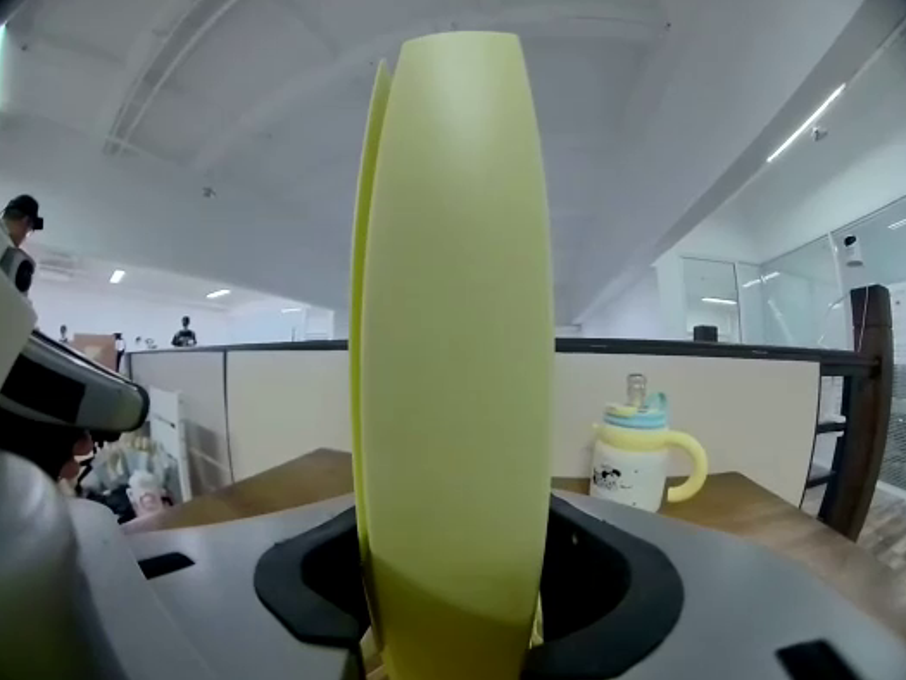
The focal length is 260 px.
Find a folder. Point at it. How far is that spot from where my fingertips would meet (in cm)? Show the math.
Where the fingertips would meet: pixel (440, 487), depth: about 10.7 cm
Folder: pixel (449, 356), depth: about 6.3 cm
Ahead = object depth - fingertip depth = 6.3 - 10.7 = -4.4 cm
Right of the fingertips: about 0.5 cm
Down from the fingertips: about -5.5 cm
Distance = sqrt(ahead^2 + right^2 + down^2) = sqrt((-4.4)^2 + 0.5^2 + (-5.5)^2) = 7.1 cm
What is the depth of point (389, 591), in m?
0.06
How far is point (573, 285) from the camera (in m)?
4.78
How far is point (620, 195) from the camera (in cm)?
251.9
